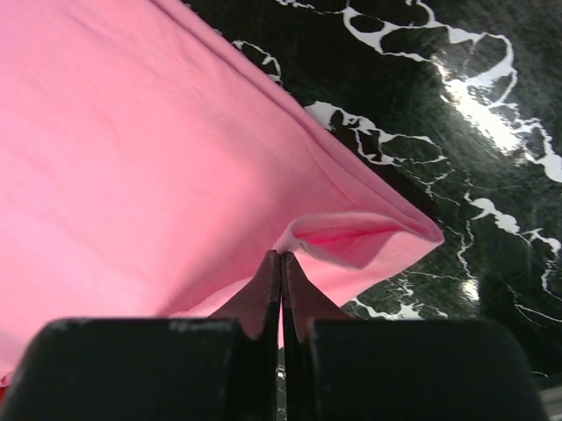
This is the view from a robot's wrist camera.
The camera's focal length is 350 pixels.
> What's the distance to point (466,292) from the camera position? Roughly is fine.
Roughly 21 centimeters.
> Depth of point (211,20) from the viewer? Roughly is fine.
Roughly 16 centimeters.
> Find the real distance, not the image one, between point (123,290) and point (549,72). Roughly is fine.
Roughly 32 centimeters.
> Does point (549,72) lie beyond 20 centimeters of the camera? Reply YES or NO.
NO.
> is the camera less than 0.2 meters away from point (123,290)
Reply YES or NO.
NO.
